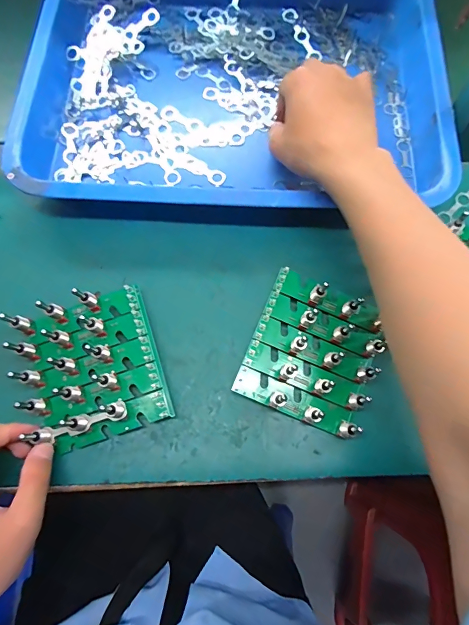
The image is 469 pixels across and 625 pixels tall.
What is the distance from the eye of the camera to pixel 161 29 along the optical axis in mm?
457

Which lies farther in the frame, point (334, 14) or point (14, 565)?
point (334, 14)

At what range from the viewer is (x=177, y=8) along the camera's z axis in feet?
1.566

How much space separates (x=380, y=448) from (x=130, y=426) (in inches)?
8.39

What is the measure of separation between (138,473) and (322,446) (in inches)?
6.28

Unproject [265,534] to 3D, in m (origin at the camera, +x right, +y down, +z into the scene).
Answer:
(0.045, 0.321, 0.505)

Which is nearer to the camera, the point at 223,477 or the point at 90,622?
the point at 223,477

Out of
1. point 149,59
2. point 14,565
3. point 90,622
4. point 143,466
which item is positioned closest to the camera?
point 14,565

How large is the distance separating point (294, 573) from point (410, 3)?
0.726m

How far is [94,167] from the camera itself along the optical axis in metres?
0.396

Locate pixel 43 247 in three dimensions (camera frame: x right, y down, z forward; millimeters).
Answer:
(-199, -66, 390)

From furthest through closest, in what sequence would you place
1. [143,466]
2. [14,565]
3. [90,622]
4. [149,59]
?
[149,59], [90,622], [143,466], [14,565]

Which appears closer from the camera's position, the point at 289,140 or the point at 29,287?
the point at 289,140

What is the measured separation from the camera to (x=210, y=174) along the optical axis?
1.282ft

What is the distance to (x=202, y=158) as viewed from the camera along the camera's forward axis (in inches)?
15.65

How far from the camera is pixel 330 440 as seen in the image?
309mm

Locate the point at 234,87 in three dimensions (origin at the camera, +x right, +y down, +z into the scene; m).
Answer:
(0.001, -0.250, 0.424)

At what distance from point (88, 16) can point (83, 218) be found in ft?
0.877

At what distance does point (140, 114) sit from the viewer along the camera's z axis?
1.366 ft

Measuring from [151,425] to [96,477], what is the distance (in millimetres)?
61

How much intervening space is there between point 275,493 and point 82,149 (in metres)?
0.919

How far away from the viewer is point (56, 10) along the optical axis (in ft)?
1.432

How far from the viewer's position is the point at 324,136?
29.7 centimetres
